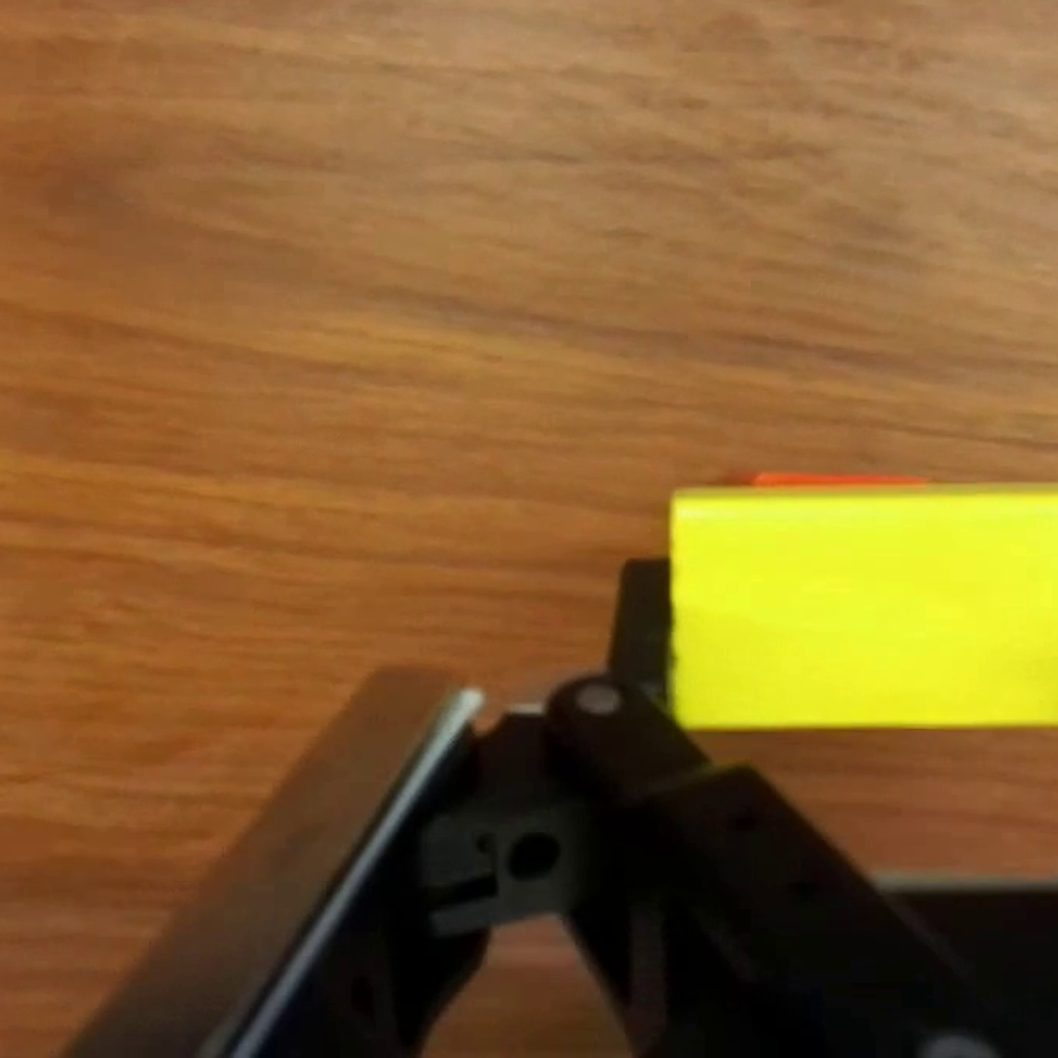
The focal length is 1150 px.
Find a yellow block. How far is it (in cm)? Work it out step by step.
Position in the image: (914, 613)
Edge pixels: (915, 483), (915, 728)
Apparent size = 728 - 483 = 245 px
Actual size ≈ 3.1 cm
Distance = focal length * actual size / apparent size = 1150 * 3.1 / 245 = 14.6 cm
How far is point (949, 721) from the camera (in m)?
0.143
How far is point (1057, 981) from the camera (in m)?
0.086
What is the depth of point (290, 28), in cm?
20.1
